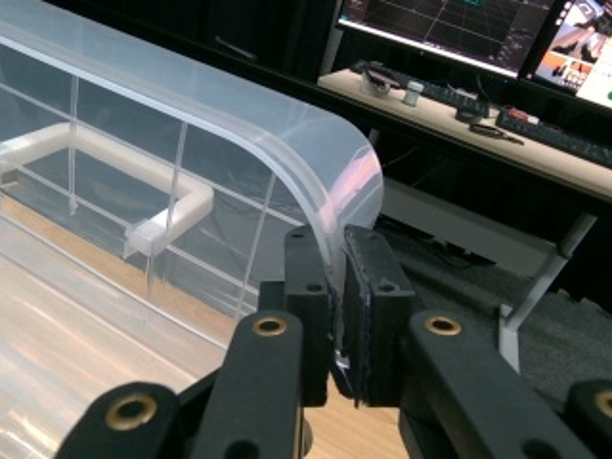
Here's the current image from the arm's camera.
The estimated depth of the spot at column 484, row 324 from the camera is 1.62 m.
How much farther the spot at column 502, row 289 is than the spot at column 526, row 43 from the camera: 0.57 m.
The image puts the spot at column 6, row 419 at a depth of 0.22 m.
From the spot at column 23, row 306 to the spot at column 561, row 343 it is 1.84 m.
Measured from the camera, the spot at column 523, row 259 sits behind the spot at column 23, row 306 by 1.22 m.
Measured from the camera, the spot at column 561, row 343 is 1.63 m away.
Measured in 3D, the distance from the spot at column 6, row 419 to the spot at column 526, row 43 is 1.50 m.
